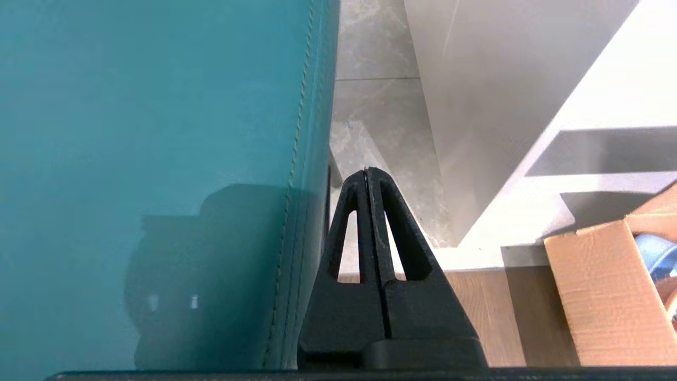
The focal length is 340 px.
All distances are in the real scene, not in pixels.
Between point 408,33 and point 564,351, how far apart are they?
1.004 m

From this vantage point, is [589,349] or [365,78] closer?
[589,349]

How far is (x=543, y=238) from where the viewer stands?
70.8cm

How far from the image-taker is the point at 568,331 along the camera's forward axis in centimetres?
66.3

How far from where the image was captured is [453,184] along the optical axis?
782 mm

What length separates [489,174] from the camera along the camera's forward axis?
59.5cm

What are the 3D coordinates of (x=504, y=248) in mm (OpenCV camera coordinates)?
(373, 129, 759)

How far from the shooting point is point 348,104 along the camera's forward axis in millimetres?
1001

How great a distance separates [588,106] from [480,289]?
1.517 ft

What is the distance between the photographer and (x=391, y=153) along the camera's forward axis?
905 mm

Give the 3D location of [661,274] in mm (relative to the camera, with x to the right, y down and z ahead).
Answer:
(527, 136, 544)

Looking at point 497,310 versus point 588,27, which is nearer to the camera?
point 588,27

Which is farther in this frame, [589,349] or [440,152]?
[440,152]

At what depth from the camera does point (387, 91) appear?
1.020 m

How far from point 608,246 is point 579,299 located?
0.331 feet

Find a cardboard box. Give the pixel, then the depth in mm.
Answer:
(608, 296), 535 mm

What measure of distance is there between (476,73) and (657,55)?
36.9 centimetres

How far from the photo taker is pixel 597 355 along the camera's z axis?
0.514 metres
